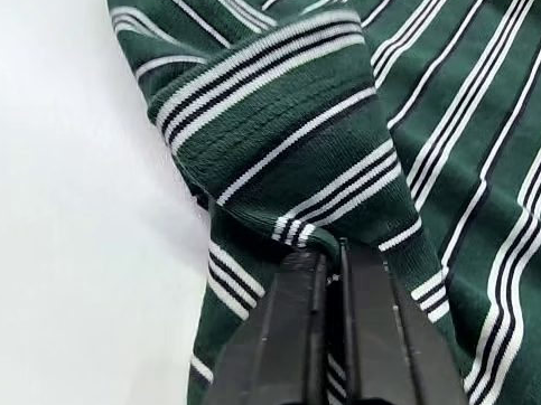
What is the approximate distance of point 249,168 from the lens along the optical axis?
0.093 m

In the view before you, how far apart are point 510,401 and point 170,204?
114mm

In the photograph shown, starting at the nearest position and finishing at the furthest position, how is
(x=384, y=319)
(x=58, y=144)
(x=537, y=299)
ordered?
1. (x=384, y=319)
2. (x=537, y=299)
3. (x=58, y=144)

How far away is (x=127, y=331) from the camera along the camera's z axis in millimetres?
99

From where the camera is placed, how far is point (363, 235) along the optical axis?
0.093 m

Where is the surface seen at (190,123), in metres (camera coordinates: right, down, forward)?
(-0.020, -0.020, 0.094)

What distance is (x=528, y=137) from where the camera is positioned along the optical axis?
0.127m

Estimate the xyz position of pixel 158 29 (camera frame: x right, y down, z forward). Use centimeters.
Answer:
(-3.7, -5.8, 12.6)

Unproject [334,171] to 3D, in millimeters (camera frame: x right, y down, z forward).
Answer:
(18, -8, 93)

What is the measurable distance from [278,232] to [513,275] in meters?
0.073

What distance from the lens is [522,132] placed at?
128 millimetres

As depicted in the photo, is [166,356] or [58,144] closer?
[166,356]

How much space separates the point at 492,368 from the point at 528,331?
0.047ft

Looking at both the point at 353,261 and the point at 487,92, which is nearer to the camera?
the point at 353,261

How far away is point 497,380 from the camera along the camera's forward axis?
0.078m

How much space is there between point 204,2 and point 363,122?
7.5 centimetres

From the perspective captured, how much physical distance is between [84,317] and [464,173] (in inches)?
5.05

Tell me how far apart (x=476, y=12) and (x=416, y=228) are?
0.135 metres

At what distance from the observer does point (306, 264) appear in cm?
8.0

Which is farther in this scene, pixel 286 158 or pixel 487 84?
pixel 487 84

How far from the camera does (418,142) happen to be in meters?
0.124

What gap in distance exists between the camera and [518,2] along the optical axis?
16.5cm

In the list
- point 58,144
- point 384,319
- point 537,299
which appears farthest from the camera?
point 58,144
